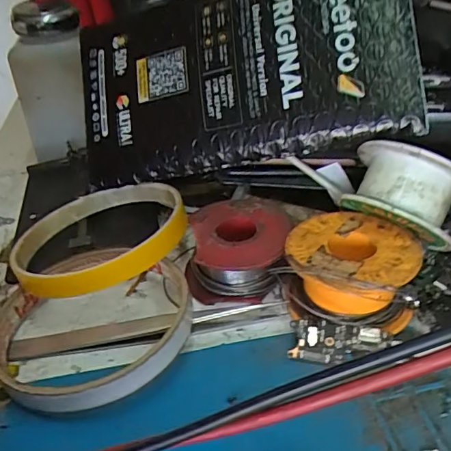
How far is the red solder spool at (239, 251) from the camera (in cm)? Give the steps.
Edge pixels: (189, 225), (293, 225)
True span ≈ 4.9 cm
Span in the image = 293 - 189 = 104 px
Focal length ≈ 480 px
Depth = focal length * true span / span in the image = 480 * 4.9 / 104 = 22.6 cm
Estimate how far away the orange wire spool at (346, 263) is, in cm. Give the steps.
Edge pixels: (284, 252), (423, 252)
True span ≈ 5.9 cm
Span in the image = 423 - 284 = 139 px
Depth = focal length * true span / span in the image = 480 * 5.9 / 139 = 20.4 cm
